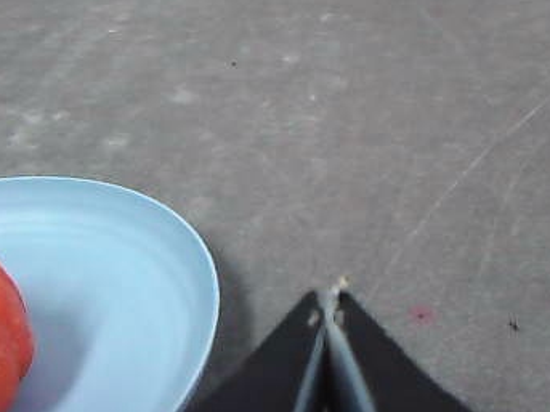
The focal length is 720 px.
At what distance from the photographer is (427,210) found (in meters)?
0.353

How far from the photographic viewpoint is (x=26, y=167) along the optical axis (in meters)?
0.410

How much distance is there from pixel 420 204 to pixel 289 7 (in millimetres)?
291

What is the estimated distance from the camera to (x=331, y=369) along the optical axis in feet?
0.368

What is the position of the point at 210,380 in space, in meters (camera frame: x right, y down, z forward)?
(-0.024, 0.066, 0.281)

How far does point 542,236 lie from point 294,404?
0.270 m

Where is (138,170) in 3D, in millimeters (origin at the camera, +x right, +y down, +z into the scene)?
(-74, -19, 401)

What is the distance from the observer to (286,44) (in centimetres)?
52.9

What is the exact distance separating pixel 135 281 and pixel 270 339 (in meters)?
0.219

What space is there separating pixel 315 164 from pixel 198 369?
171 mm

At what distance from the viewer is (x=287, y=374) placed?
0.317 feet

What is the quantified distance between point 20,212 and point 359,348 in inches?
11.03

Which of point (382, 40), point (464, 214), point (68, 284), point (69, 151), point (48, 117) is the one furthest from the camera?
point (382, 40)

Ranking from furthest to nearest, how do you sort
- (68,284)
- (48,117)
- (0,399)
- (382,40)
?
(382,40)
(48,117)
(68,284)
(0,399)

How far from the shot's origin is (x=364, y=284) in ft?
1.033

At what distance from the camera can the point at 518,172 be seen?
374 millimetres

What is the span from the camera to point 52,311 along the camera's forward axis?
1.020 ft

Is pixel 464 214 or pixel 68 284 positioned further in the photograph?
pixel 464 214

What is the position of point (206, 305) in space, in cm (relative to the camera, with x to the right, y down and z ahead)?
(-2.7, 3.9, 28.7)

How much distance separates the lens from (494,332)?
28.6 centimetres

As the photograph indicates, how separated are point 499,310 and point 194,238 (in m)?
0.131

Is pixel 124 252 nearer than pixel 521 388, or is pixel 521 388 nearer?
pixel 521 388
